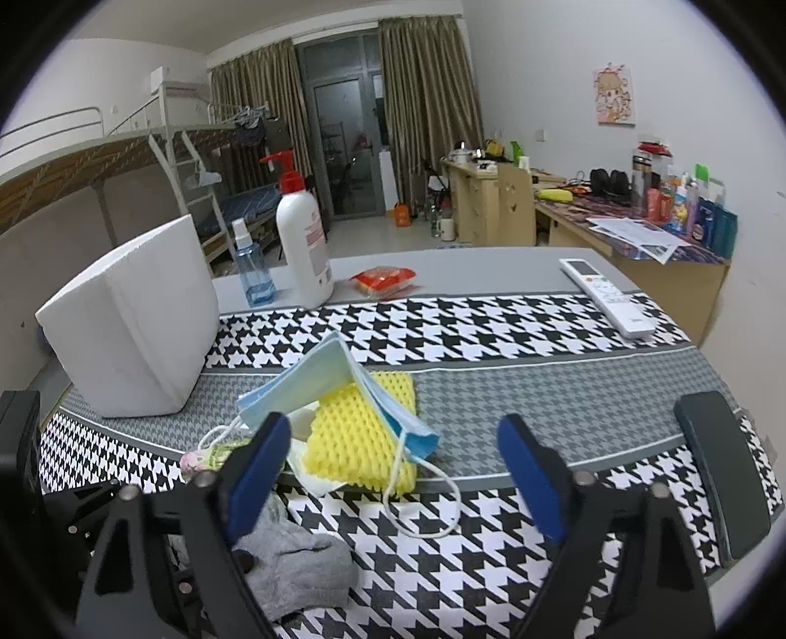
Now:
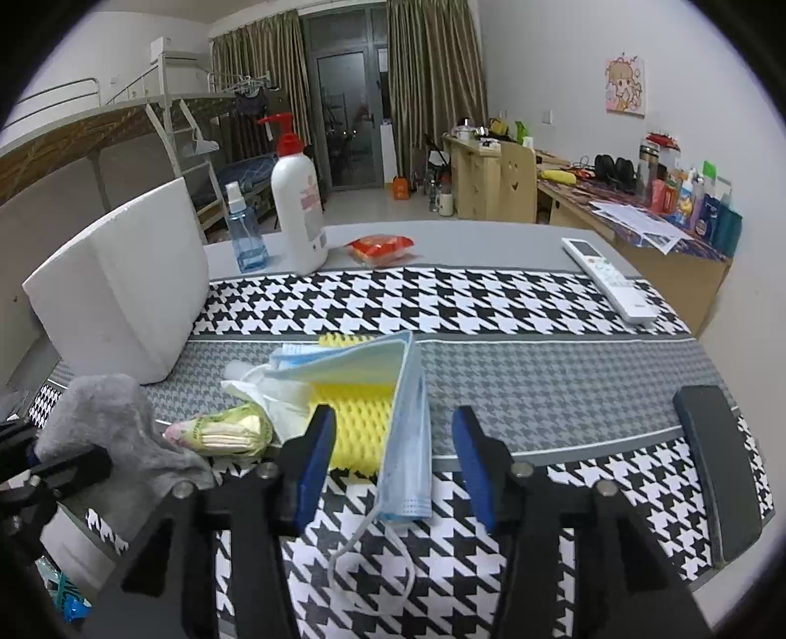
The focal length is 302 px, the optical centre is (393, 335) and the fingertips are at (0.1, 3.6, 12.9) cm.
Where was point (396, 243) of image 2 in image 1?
[399, 275]
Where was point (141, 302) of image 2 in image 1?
[155, 337]
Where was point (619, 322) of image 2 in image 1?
[618, 338]
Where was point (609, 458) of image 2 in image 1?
[611, 471]
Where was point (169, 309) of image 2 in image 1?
[181, 344]
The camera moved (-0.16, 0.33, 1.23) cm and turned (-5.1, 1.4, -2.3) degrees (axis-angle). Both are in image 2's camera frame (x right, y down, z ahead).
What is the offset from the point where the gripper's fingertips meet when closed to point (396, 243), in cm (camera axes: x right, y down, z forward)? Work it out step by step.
Match in image 1: (399, 275)
Lens distortion: small
Without the rotation = (399, 275) rotated by (5.1, -1.4, 2.3) degrees = (395, 247)
Shift in y = 247 - 243 = 4 px, too small to triangulate
Depth by eye ≈ 34.6 cm
Right of the camera ≈ 0.4 cm
Down from the camera ≈ -10.9 cm
Offset = (right, down, depth) - fingertips = (0.4, -10.9, 34.6) - (0.1, 3.6, 12.9) = (0.3, -14.5, 21.7) cm
Would closing now pinch that exact spot? no
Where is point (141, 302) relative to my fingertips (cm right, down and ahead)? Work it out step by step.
Match in image 1: (155, 337)
Lens distortion: too large to triangulate
Depth by eye ≈ 19.7 cm
Right of the camera ≈ -22.4 cm
Down from the camera ≈ -3.0 cm
Offset = (right, down, depth) - fingertips = (-22.4, -3.0, 19.7) - (0.1, 3.6, 12.9) = (-22.5, -6.6, 6.8) cm
Would closing now pinch that exact spot? no
